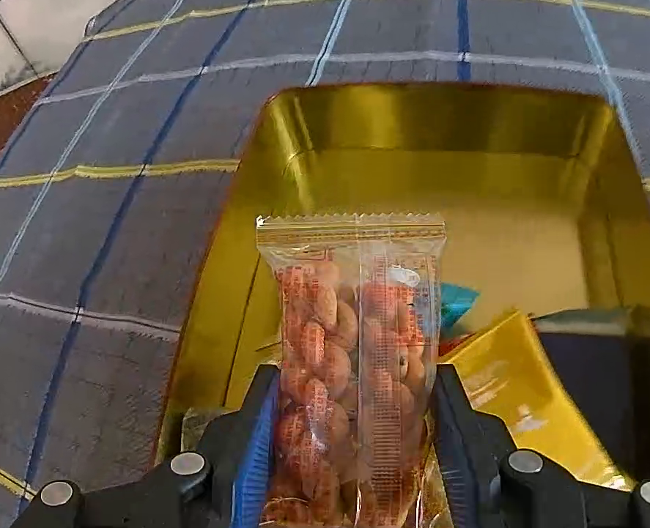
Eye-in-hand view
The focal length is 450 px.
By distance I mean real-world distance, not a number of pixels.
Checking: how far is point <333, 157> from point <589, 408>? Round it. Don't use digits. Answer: seven inches
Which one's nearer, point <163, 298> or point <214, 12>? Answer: point <163, 298>
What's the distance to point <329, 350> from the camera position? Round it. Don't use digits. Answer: four inches
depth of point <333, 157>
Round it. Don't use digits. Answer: ten inches
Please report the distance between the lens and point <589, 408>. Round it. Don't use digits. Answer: six inches
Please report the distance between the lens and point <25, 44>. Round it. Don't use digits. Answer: forty-one inches
